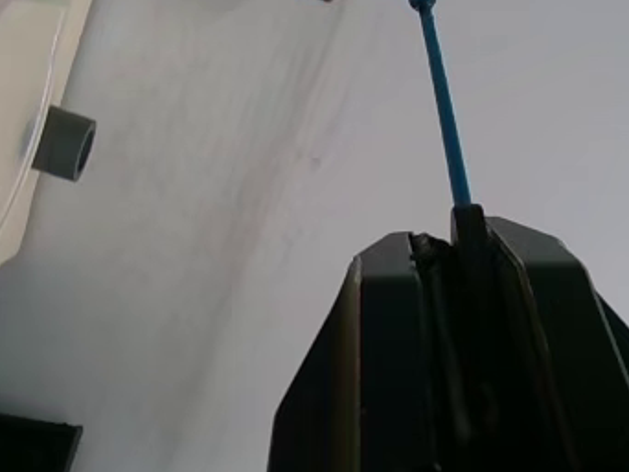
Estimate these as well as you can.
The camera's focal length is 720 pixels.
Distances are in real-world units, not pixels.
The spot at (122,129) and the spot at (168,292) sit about 18.0 cm from each other.
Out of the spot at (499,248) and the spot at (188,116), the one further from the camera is the spot at (188,116).
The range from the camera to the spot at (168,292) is 77.0 cm.
